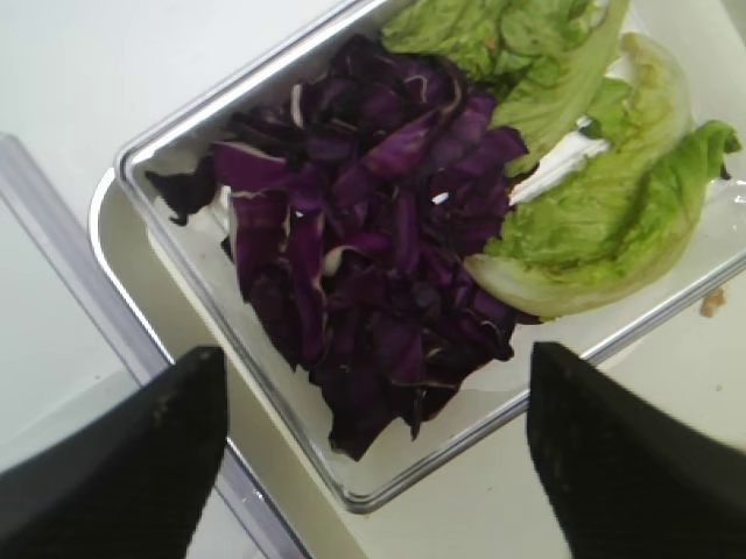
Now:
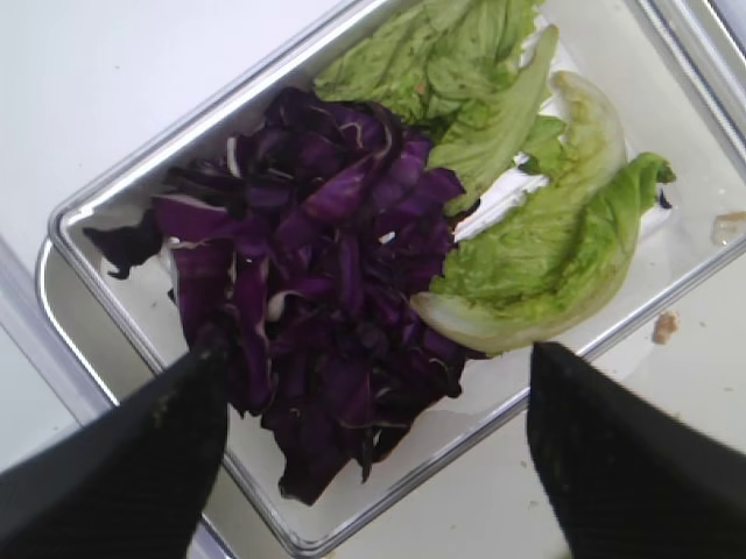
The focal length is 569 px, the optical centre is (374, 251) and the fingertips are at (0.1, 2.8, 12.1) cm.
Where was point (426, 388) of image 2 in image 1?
[473, 351]
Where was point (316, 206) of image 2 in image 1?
[377, 160]
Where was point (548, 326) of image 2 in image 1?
[607, 292]
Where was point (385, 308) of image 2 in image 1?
[438, 268]
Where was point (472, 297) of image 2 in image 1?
[528, 261]
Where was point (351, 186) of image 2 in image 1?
[414, 141]
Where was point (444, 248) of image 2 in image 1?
[501, 210]
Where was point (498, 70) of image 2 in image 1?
[570, 27]
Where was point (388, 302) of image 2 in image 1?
[442, 263]
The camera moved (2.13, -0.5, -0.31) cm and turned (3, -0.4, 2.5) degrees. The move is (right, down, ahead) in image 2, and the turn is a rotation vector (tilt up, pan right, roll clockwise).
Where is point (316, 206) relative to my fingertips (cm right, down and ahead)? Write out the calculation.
Same point in image 1: (377, 160)
Lens distortion: small
With the camera's turn undone = (377, 160) rotated by (-3, 0.4, -2.5) degrees = (378, 190)
Disparity in x = 378 − 316 = 62 px
Pixels from centre = 378 − 374 = 4 px
Depth = (focal length × move right − pixels from centre × move ahead) / disparity = (569 × 2.13 − 4 × (-0.31)) / 62 = (1211.97 − (-1.24)) / 62 = 1213.21 / 62 = 19.6 cm
Right of the camera = (x − centre x) × depth / focal length = (316 − 374) × 19.6 / 569 = -2.0 cm
Down from the camera = (y − centre y) × depth / focal length = (206 − 251) × 19.6 / 569 = -1.6 cm
From the fingertips = (right, down, depth) − fingertips = (-2.0, -1.6, 19.6) − (0.1, 2.8, 12.1) = (-2.1, -4.4, 7.5) cm
Would closing now pinch that exact spot? no
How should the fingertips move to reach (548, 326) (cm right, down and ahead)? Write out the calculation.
Same point in image 1: (607, 292)
Lens distortion: small
With the camera's turn undone = (607, 292) rotated by (-3, 0.4, -2.5) degrees = (615, 312)
Disparity in x = 615 − 548 = 67 px
Pixels from centre = 615 − 374 = 241 px
Depth = (focal length × move right − pixels from centre × move ahead) / disparity = (569 × 2.13 − 241 × (-0.31)) / 67 = (1211.97 − (-74.71)) / 67 = 1286.68 / 67 = 19.2 cm
Right of the camera = (x − centre x) × depth / focal length = (548 − 374) × 19.2 / 569 = 5.9 cm
Down from the camera = (y − centre y) × depth / focal length = (326 − 251) × 19.2 / 569 = 2.5 cm
From the fingertips = (right, down, depth) − fingertips = (5.9, 2.5, 19.2) − (0.1, 2.8, 12.1) = (5.8, -0.3, 7.1) cm
Would closing now pinch that exact spot? no
